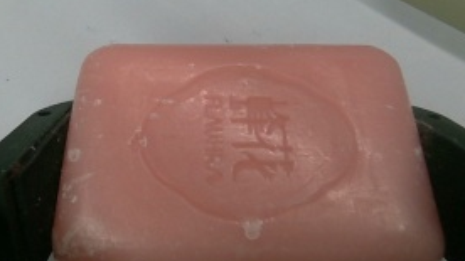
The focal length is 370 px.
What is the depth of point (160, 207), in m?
0.07
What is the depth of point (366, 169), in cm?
7.0
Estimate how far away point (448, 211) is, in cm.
7.2
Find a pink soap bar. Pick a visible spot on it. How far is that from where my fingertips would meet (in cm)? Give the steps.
Where the fingertips would meet: pixel (230, 130), depth ≈ 11.2 cm
Pink soap bar: pixel (245, 175), depth ≈ 6.9 cm
Forward = object depth - fingertip depth = 6.9 - 11.2 = -4.3 cm
Right of the fingertips ≈ -0.1 cm
Down from the fingertips ≈ 0.6 cm
Total distance = √(forward² + right² + down²) = √((-4.3)² + (-0.1)² + 0.6²) = 4.3 cm
